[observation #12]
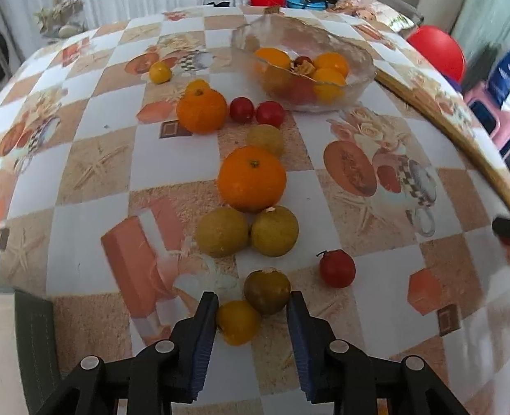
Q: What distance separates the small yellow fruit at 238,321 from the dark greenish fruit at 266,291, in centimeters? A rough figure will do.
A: 2
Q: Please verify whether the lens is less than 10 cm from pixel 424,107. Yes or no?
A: No
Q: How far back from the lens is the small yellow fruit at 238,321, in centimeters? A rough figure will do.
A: 11
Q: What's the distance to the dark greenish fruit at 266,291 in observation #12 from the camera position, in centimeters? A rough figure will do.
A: 11
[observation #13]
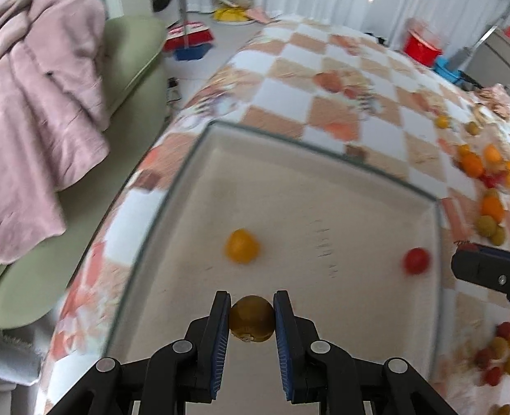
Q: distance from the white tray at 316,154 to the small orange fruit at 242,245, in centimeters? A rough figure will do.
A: 9
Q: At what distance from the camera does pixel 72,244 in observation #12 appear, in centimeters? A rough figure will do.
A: 13
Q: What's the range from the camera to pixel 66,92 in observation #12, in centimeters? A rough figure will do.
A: 21
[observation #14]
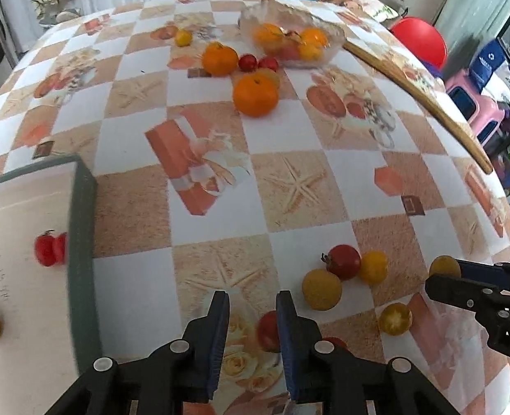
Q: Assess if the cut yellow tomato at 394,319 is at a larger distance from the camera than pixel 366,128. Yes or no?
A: No
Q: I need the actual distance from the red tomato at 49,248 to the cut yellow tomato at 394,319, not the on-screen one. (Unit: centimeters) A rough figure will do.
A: 23
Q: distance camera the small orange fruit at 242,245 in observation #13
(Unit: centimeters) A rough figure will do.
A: 16
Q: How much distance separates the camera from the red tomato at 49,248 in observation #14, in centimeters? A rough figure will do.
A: 12
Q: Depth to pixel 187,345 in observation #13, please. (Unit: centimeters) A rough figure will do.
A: 8
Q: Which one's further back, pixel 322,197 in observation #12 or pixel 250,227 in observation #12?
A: pixel 322,197 in observation #12
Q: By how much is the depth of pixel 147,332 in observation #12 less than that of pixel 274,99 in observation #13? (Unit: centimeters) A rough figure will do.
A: 16
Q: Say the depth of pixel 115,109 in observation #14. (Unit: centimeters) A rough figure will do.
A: 20
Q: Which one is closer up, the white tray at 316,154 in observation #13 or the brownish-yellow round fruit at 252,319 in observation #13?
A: brownish-yellow round fruit
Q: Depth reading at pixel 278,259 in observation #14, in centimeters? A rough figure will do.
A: 16
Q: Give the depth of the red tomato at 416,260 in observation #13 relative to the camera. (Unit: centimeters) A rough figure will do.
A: 17
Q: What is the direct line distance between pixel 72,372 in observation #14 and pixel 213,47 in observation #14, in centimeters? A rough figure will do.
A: 30
